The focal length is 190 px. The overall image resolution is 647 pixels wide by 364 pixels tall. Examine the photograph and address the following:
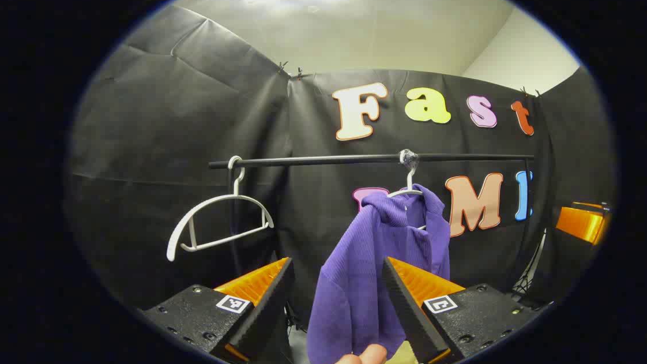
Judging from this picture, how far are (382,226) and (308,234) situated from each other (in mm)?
532

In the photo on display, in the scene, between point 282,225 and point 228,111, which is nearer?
point 228,111

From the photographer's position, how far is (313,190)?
755 millimetres

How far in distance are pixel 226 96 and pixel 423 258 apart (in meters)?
0.721

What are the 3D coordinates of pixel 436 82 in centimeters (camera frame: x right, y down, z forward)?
(58.5, -59.8, 69.7)

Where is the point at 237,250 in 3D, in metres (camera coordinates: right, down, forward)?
(-0.183, 0.164, 0.334)

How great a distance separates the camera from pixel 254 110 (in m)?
0.632

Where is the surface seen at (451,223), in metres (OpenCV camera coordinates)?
(0.519, 0.203, 0.607)

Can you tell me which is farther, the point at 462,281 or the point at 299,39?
the point at 299,39

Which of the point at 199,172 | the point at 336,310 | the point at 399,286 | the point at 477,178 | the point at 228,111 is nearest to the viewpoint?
the point at 399,286

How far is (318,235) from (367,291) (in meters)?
0.534

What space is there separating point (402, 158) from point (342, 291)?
27.4cm

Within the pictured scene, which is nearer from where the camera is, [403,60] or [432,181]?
[432,181]

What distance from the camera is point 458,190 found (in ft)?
1.973

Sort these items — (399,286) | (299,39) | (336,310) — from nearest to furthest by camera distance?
(399,286), (336,310), (299,39)

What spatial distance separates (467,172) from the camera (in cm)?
60.9

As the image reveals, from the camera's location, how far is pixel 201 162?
427mm

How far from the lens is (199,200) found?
40.8 cm

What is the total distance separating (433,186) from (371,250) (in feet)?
1.896

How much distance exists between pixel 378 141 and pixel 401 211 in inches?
22.00

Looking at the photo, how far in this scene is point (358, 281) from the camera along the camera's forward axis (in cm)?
20.6

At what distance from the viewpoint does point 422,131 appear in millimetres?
685

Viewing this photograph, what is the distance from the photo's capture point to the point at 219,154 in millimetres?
490
